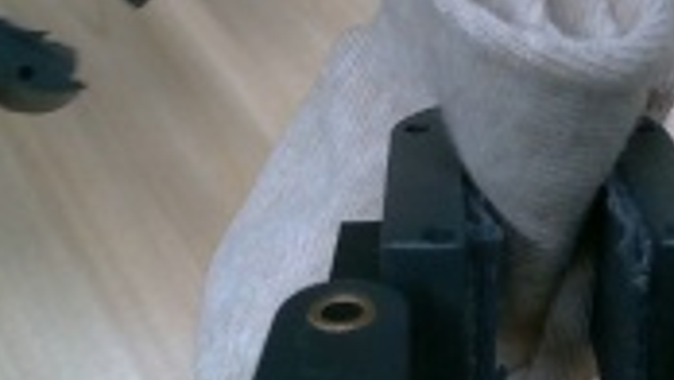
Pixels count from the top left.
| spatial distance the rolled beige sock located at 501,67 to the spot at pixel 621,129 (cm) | 1.4 |
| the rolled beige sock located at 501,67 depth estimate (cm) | 7.5 |
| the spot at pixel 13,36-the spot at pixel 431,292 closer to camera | spot at pixel 431,292 |
